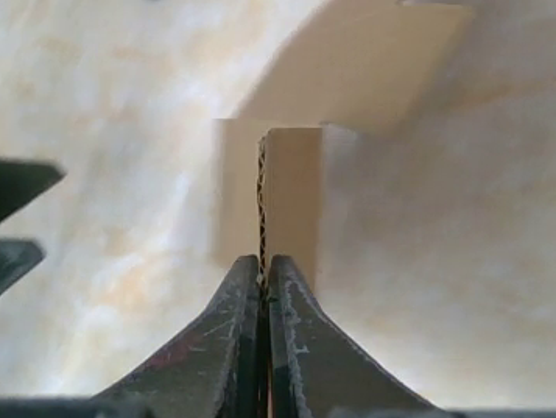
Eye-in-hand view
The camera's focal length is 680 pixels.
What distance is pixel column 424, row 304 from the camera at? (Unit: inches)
17.0 inches

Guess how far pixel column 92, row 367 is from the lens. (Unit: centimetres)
56.8 centimetres

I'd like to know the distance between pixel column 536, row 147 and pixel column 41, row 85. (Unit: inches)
18.3 inches

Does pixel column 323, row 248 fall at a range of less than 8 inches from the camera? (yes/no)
no

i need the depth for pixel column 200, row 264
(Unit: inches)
20.7 inches

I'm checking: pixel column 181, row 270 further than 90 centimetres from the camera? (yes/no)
no

